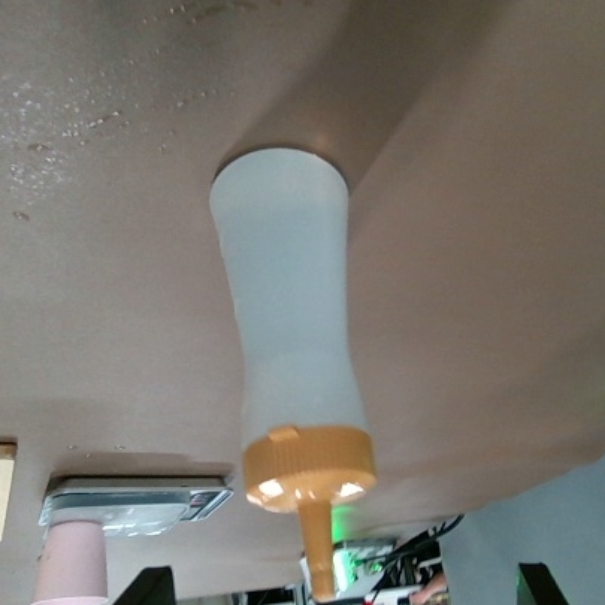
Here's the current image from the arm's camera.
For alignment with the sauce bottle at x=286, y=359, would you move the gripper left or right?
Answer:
left
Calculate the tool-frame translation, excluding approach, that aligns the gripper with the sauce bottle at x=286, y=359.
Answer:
Left: 1.1 inches; up: 2.0 inches.
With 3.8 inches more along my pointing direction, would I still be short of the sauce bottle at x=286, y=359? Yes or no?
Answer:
No.
